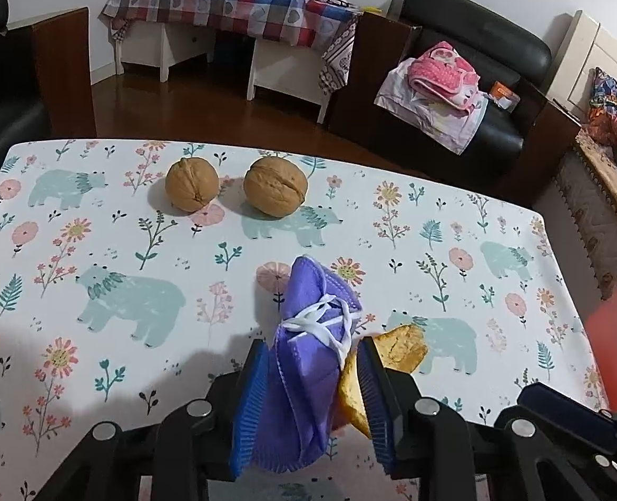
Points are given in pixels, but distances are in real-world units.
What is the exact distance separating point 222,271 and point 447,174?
1.215 metres

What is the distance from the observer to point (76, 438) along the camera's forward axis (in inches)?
3.82

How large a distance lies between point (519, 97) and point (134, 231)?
1560mm

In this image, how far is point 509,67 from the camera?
1.169m

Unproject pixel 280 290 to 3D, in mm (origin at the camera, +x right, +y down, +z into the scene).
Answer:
(-15, 22, 173)

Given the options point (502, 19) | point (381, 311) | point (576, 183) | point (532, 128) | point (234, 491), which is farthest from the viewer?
point (502, 19)

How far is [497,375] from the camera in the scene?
0.166 meters

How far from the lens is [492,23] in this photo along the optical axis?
1100 mm

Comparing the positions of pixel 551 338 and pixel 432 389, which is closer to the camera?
pixel 432 389

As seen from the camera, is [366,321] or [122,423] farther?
[366,321]

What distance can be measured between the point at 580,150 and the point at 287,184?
1.246m

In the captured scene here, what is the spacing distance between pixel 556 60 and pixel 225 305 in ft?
6.341

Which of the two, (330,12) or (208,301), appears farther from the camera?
(330,12)

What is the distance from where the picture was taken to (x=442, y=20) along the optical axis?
1168 mm

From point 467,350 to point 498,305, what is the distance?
2.12 inches

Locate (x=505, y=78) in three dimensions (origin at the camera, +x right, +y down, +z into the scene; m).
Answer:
(0.916, -0.824, 1.164)

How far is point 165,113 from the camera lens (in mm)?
1219

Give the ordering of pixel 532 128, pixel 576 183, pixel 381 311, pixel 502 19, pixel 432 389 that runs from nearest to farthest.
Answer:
pixel 432 389 → pixel 381 311 → pixel 576 183 → pixel 532 128 → pixel 502 19

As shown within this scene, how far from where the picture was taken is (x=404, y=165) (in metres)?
1.241

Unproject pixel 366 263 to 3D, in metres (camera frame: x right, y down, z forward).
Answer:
(0.036, 0.008, 0.201)

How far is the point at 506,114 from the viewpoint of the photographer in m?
1.080

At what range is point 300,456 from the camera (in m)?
0.105

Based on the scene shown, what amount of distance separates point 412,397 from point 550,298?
231mm
